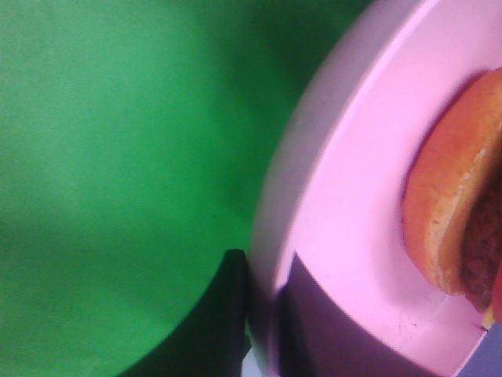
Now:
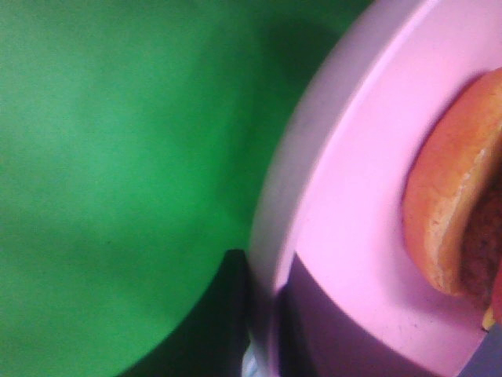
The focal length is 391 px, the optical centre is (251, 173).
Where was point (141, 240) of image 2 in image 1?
[229, 216]
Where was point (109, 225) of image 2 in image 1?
[210, 200]
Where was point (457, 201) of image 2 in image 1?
moved
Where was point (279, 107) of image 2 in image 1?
hidden
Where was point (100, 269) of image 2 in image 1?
[197, 237]
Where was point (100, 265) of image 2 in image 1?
[198, 233]
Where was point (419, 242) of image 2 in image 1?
moved
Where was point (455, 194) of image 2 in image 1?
moved
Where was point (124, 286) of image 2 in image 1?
[210, 254]
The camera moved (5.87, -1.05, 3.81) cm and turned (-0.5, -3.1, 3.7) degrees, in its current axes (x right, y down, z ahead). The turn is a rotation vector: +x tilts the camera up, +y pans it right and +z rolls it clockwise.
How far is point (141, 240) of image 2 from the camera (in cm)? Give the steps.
Match in image 1: (229, 216)
Lens distortion: small
With the camera's turn undone = (229, 216) rotated by (0.5, 3.1, -3.7) degrees = (253, 213)
Parallax in x = 253 − 141 = 112 px
Pixels from centre = 253 − 251 = 2 px
Depth = (focal length × move right − pixels from centre × move ahead) ÷ parallax = (391 × 5.87 − 2 × 3.81) ÷ 112 = (2295.17 − 7.62) ÷ 112 = 2287.55 ÷ 112 = 20.4 cm
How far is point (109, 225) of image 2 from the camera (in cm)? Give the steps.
Match in image 1: (210, 200)
Lens distortion: small
With the camera's turn undone = (210, 200) rotated by (0.5, 3.1, -3.7) degrees = (233, 198)
Parallax in x = 233 − 109 = 124 px
Pixels from centre = 233 − 251 = -18 px
Depth = (focal length × move right − pixels from centre × move ahead) ÷ parallax = (391 × 5.87 − (-18) × 3.81) ÷ 124 = (2295.17 − (-68.58)) ÷ 124 = 2363.75 ÷ 124 = 19.1 cm
